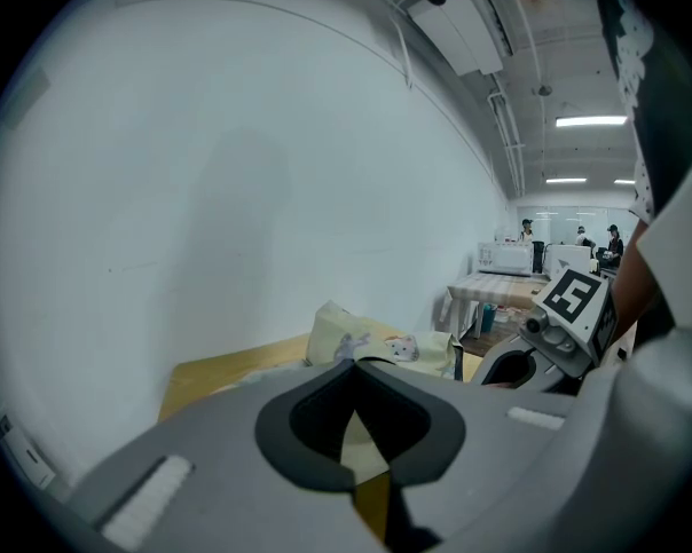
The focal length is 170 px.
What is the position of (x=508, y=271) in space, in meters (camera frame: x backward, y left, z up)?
(-0.991, -1.203, 0.030)

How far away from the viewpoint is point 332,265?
0.54 m

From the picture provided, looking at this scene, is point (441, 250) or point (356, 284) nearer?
point (356, 284)

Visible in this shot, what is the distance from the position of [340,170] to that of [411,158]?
1.520 ft

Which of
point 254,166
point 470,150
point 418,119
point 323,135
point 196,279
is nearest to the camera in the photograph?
point 196,279

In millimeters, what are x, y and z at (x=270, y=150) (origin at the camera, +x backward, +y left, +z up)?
(-390, 208, 342)

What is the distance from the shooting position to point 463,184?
45.00 inches

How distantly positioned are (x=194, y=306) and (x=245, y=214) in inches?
10.03

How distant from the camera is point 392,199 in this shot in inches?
26.17

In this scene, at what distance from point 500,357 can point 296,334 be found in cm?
48.3

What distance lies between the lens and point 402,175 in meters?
0.69

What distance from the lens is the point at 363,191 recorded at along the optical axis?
57.7 centimetres

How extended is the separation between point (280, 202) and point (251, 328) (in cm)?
34.4

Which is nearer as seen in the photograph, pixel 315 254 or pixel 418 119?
pixel 315 254

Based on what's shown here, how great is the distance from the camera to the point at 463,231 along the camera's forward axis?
1155 mm

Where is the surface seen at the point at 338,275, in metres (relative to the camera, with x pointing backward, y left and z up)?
(-0.555, 0.024, 0.004)

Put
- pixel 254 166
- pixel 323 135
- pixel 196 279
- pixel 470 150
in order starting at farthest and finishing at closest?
pixel 470 150, pixel 323 135, pixel 254 166, pixel 196 279

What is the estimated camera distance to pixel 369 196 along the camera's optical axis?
595 millimetres

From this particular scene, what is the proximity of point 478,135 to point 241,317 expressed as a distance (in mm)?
3095

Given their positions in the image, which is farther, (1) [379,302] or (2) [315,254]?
(1) [379,302]

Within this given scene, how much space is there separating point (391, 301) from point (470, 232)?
3.722 feet

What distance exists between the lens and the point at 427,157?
80.8 centimetres

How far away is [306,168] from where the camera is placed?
1.490 ft
